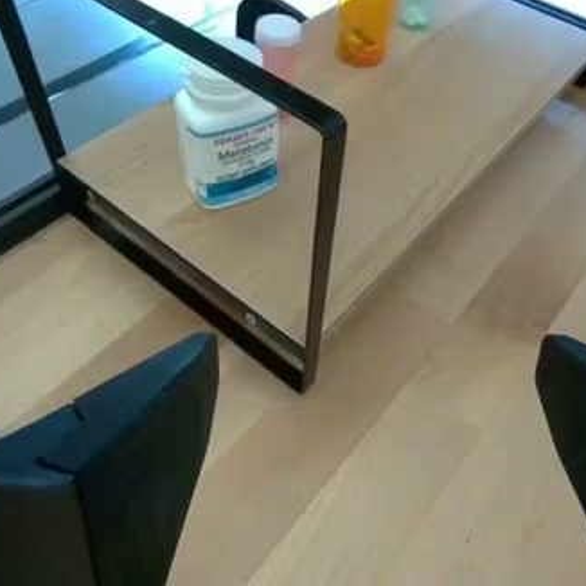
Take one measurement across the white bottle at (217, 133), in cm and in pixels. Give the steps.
Physical span ≈ 5.1 cm
Edges: (180, 133), (277, 133)
Apparent span = 277 - 180 = 97 px
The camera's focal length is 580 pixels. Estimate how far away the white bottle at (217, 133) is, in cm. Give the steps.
Depth = focal length × physical span / apparent span = 580 × 5.1 / 97 = 30.5 cm
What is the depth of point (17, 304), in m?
0.337
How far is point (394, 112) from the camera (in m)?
0.406
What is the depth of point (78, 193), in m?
0.358
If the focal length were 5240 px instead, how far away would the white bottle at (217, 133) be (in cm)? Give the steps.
Depth = focal length × physical span / apparent span = 5240 × 5.1 / 97 = 275.5 cm
